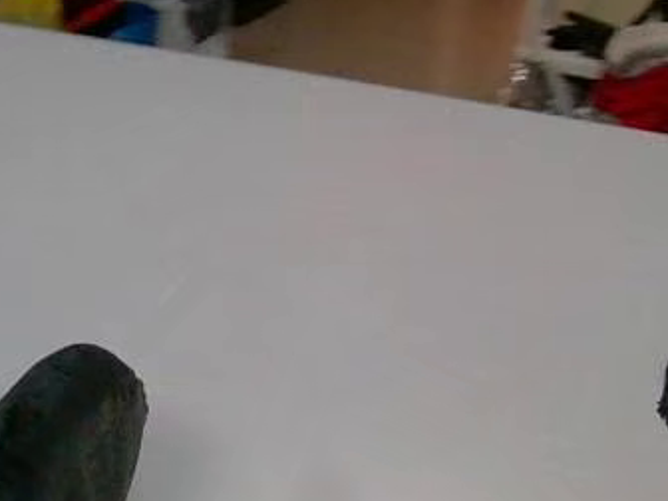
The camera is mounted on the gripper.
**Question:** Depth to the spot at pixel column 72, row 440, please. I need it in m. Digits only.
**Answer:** 0.079

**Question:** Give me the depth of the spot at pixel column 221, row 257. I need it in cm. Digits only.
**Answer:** 36.0

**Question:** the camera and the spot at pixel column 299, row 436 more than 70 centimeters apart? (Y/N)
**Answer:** N

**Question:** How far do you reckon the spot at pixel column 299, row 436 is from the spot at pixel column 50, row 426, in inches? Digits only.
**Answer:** 7.7

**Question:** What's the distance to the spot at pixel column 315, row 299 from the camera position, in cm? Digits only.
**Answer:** 33.5

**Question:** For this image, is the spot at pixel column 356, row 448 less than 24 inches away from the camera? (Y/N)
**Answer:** Y

